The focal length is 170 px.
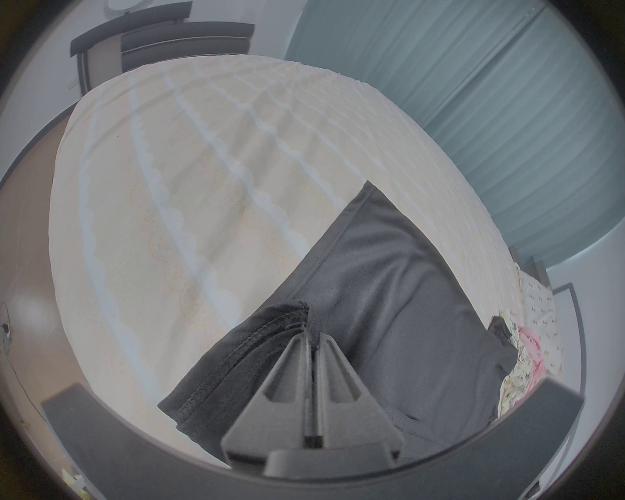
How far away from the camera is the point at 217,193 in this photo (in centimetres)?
13.5

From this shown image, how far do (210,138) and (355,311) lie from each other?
236 millimetres

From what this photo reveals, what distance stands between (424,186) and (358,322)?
1.173ft

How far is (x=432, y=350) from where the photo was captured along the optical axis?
0.493ft

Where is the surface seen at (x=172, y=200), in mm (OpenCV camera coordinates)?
(-118, -42, 116)

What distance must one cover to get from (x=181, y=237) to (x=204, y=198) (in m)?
0.040

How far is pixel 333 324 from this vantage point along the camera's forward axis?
0.393 feet

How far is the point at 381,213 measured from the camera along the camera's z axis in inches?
7.60

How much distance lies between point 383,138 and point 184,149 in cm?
41.3

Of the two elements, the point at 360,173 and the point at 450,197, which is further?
the point at 450,197

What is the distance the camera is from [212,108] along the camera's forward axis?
0.579ft

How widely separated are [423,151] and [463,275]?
1.539ft

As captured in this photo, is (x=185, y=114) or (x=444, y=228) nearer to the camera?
(x=185, y=114)

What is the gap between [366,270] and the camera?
0.509 ft

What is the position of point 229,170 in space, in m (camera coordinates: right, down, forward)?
(-0.082, -0.079, 0.149)

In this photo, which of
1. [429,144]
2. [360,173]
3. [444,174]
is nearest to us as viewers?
[360,173]

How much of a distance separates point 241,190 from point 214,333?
12.0 cm

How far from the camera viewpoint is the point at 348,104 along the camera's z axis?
0.381 meters

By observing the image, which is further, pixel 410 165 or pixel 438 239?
pixel 410 165

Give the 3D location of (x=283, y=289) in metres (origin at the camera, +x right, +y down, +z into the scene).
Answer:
(-0.021, 0.029, 0.123)

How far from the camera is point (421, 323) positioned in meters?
0.159

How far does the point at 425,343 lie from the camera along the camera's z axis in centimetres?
15.0

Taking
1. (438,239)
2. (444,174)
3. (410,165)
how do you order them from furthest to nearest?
1. (444,174)
2. (410,165)
3. (438,239)
